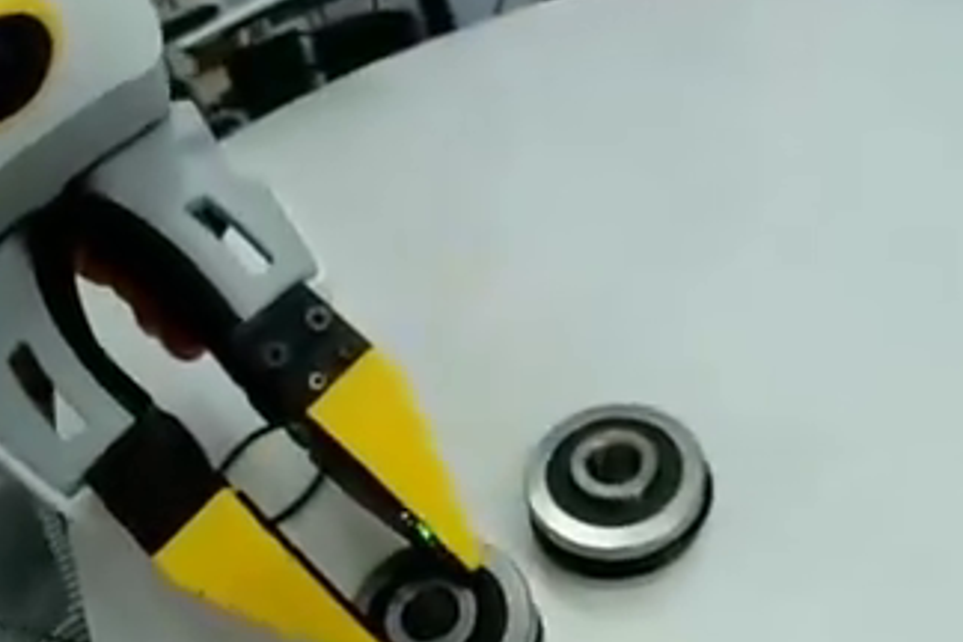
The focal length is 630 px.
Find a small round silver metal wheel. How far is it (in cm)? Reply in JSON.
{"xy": [619, 491], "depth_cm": 13.2}
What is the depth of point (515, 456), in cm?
17.4
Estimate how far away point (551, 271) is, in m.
0.230
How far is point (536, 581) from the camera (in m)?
0.145
